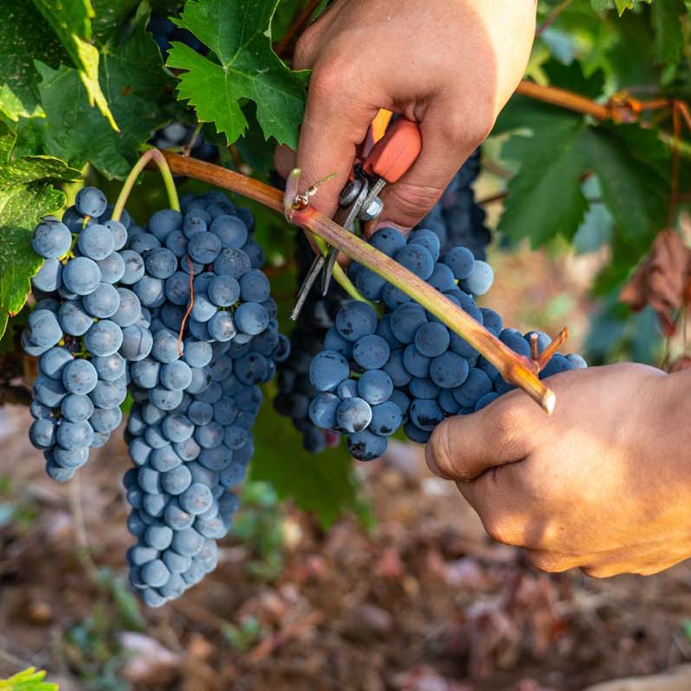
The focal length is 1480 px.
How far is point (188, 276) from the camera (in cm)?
65.9
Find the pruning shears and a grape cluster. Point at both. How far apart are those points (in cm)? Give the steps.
Pruning shears: pixel (364, 190), depth ≈ 66.6 cm
Grape cluster: pixel (193, 388), depth ≈ 68.1 cm
Gap across the image ≈ 11.9 cm
Depth gap = 68.1 - 66.6 = 1.5 cm
Total distance = sqrt(gap across the image^2 + depth gap^2) = sqrt(11.9^2 + 1.5^2) = 12.0 cm
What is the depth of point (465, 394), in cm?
65.2
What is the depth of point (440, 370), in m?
0.641
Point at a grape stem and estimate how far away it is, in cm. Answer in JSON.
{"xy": [378, 267], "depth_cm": 62.2}
